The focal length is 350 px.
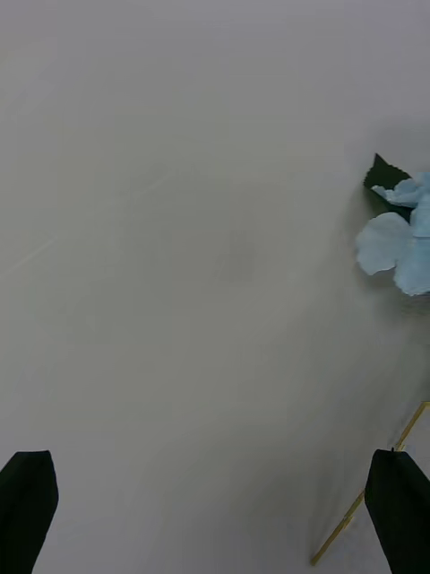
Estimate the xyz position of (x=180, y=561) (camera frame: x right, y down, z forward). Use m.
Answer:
(-0.020, 0.170, 0.215)

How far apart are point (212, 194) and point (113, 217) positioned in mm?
68

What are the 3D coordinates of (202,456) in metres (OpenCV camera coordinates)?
(-0.007, 0.108, 0.222)

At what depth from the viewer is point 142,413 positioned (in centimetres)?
22.0

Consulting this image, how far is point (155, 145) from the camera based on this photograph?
23.6 centimetres

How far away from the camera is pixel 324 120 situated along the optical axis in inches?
9.92

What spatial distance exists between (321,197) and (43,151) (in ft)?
0.62

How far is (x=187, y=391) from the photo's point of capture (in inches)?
8.85

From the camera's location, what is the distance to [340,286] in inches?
9.56

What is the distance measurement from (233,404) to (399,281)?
12.6 centimetres

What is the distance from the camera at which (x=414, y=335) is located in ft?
0.81

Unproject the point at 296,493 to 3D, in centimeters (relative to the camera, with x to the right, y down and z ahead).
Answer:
(5.4, 13.5, 22.7)

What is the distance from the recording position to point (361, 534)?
0.23 m

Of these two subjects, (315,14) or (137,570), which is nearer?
(137,570)

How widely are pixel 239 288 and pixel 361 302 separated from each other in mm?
86

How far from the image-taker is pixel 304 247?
0.794 ft

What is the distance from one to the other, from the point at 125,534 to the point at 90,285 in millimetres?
155

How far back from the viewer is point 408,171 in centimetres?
25.6

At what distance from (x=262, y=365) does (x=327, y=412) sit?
0.177 ft
